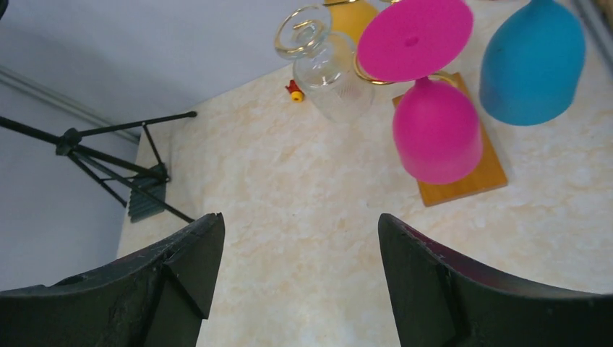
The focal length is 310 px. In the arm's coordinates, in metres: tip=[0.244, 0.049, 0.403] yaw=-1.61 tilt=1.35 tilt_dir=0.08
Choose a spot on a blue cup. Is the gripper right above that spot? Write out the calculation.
Blue cup: at (535, 50)
Spot straight below the gripper: (430, 291)
Offset right in the picture ≈ 0.147 m
Offset up in the picture ≈ 0.151 m
Picture right, in the arm's axes = (cos(yaw), sin(yaw)) = (cos(-1.61), sin(-1.61)) = (-0.039, -0.999)
Picture up, in the arm's axes = (-sin(yaw), cos(yaw)) = (0.999, -0.039)
Move = offset right × picture right + offset up × picture up = 0.147 × (-0.039, -0.999) + 0.151 × (0.999, -0.039) = (0.145, -0.153) m
Target = tip + move = (0.244, 0.049) + (0.145, -0.153) = (0.389, -0.104) m
Distance to move = √(0.145² + (-0.153)²) = 0.211 m
Lined up (within 0.02 m)? 0.211 ≥ 0.02, so no
